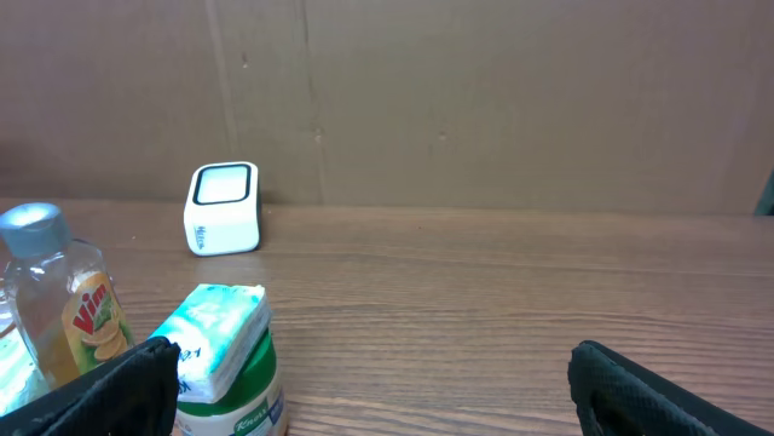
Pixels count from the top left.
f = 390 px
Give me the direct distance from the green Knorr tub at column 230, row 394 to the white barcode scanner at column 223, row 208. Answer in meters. 0.319
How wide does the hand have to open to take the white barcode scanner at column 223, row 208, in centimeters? 9.3
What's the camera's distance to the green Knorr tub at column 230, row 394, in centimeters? 22.0
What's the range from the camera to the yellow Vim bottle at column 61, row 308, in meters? 0.250
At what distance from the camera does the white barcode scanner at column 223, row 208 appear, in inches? 19.5
